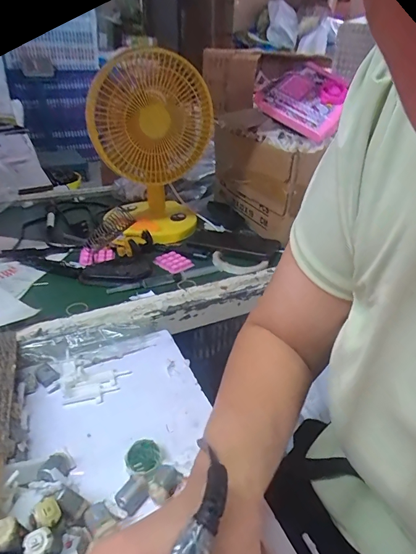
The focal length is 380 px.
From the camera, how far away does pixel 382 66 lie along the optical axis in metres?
0.23

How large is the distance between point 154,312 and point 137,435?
190 millimetres

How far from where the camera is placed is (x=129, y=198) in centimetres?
91.6

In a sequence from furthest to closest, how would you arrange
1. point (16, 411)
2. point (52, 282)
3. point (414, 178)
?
point (52, 282) > point (16, 411) > point (414, 178)

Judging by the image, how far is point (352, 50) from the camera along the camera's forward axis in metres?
1.10

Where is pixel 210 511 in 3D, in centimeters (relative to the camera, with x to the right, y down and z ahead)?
(0.1, 10.1, 16.5)

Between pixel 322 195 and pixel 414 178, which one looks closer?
pixel 414 178

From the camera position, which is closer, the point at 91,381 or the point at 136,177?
the point at 91,381

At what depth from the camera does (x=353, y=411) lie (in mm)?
270

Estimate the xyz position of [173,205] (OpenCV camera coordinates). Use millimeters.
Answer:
(-80, -163, 873)

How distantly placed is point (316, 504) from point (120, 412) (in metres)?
0.22

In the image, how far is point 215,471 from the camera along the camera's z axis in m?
0.19

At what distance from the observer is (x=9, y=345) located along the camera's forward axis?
0.42 m

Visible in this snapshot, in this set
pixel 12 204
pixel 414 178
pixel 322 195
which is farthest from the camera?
pixel 12 204

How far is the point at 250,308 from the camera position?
611 mm

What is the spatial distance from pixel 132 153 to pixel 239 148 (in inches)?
10.81

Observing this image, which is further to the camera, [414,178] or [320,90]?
[320,90]

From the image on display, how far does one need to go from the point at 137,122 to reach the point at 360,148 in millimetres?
506

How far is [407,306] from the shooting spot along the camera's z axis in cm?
22.2

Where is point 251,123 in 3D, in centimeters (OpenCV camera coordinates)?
(8.6, -30.5, 75.7)

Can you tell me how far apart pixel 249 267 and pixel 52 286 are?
322 mm

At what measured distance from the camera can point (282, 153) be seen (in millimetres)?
686

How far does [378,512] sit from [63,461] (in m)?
0.28
